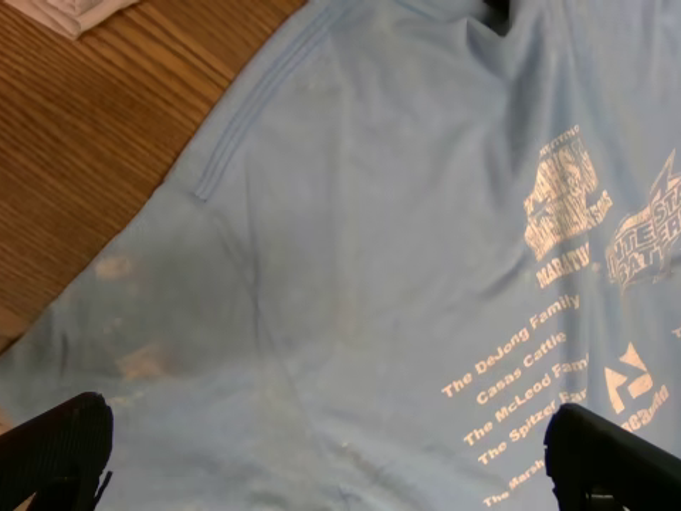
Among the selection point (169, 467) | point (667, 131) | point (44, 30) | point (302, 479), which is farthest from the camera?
point (667, 131)

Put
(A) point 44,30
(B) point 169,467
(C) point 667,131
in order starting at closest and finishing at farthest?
(A) point 44,30
(B) point 169,467
(C) point 667,131

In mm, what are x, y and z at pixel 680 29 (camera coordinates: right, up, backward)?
(224, 149, -305)

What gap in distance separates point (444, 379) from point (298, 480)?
10.9 centimetres

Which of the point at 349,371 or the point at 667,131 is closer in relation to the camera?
the point at 349,371

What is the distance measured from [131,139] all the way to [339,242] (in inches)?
4.73

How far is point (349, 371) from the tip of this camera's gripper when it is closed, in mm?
183

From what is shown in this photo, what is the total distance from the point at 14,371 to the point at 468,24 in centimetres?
30.5

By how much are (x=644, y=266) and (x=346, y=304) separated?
218mm

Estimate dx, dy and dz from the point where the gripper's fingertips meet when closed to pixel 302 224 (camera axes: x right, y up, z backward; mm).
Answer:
(-18, 51, -160)

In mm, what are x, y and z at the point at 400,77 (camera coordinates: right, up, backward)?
(34, 100, -259)

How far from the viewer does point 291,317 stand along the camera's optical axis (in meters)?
0.261

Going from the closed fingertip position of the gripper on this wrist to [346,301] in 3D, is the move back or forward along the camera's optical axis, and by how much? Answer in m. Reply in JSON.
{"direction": "forward", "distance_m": 0.173}

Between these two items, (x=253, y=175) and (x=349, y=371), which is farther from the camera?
(x=349, y=371)

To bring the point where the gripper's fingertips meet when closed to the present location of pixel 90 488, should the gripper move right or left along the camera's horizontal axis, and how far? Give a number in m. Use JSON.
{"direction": "left", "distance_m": 0.045}

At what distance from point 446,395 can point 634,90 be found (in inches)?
9.19

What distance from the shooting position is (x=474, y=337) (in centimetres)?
29.5

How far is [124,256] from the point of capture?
23.1cm

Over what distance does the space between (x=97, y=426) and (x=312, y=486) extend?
21.8 cm

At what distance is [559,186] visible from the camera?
297 mm

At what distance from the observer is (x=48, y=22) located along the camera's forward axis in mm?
207

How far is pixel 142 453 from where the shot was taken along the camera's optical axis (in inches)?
9.74

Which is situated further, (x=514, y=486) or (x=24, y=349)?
(x=514, y=486)

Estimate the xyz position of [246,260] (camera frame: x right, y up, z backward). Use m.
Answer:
(-0.051, -0.003, -0.249)

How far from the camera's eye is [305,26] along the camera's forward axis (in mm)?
240

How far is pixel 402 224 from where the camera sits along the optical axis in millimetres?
272

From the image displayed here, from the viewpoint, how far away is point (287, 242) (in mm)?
254
